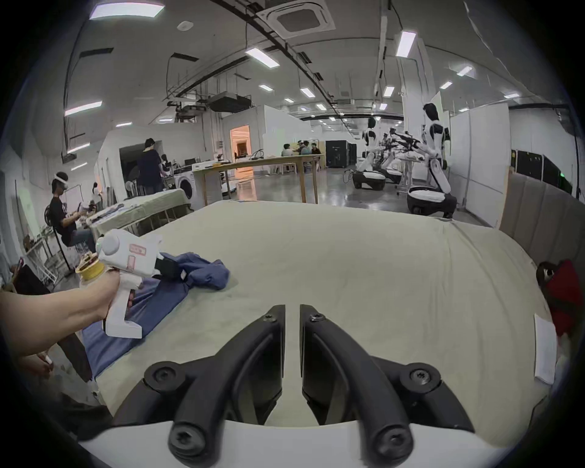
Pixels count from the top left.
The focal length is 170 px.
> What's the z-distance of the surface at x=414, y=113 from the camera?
roughly 3.51 m
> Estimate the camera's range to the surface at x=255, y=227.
roughly 0.75 m
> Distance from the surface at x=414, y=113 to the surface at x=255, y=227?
roughly 5.96 m
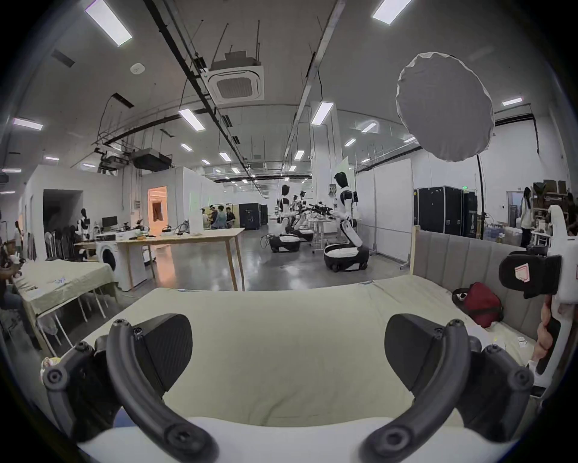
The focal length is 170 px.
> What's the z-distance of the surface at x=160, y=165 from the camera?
roughly 5.28 m
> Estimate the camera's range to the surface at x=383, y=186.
roughly 2.92 m
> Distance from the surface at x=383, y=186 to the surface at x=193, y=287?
roughly 3.70 m
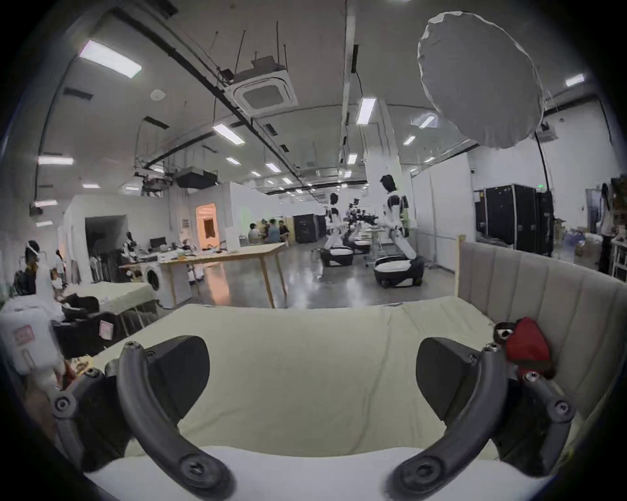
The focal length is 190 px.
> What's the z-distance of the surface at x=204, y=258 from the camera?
roughly 1.96 m
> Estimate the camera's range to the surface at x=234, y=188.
roughly 6.86 m
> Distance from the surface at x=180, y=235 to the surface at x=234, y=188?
roughly 3.06 m
